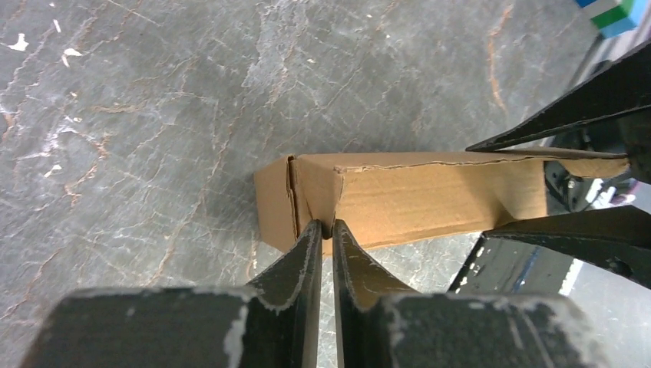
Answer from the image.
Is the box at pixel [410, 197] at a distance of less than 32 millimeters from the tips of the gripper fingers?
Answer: No
